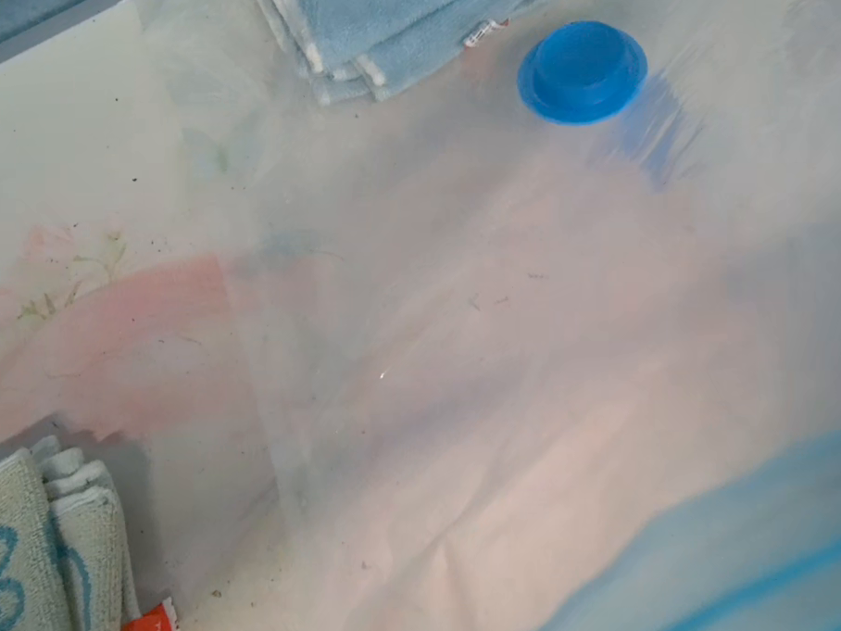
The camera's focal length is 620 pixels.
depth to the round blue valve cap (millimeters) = 290
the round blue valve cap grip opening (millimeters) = 53
